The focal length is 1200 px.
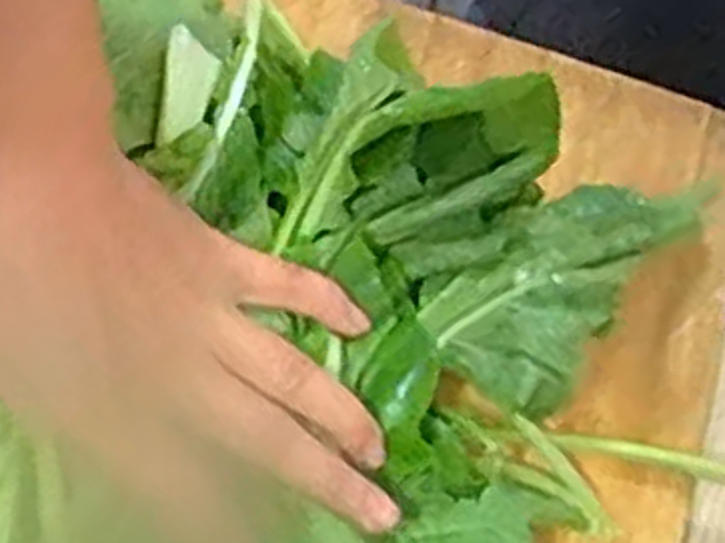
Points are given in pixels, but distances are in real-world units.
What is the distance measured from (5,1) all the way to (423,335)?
171 mm

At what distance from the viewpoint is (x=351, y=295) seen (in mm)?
390

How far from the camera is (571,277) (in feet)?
1.27

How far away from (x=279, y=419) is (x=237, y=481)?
0.02 meters

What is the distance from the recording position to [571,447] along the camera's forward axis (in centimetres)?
42.4

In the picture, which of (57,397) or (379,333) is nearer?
(57,397)

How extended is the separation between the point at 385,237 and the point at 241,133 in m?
0.06

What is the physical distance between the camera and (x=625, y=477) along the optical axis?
16.98 inches

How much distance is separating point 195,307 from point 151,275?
18 millimetres

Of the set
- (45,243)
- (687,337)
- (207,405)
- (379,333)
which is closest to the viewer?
(45,243)

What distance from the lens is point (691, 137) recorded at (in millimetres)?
466

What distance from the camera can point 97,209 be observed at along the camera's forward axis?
1.072ft

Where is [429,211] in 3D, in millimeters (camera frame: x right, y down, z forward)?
(21, -20, 400)

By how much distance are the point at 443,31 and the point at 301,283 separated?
0.441 ft

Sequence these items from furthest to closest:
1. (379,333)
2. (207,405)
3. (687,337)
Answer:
(687,337) > (379,333) > (207,405)

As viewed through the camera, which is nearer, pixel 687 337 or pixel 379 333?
pixel 379 333

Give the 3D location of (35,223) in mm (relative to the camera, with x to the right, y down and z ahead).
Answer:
(-88, -13, 317)

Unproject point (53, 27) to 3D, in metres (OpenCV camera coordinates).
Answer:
(-0.081, -0.065, 0.308)

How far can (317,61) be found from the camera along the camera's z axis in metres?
0.43

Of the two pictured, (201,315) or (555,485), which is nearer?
(201,315)

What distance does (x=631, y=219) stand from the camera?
40.9cm

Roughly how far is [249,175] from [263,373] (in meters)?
0.07

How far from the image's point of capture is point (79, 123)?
12.60 inches
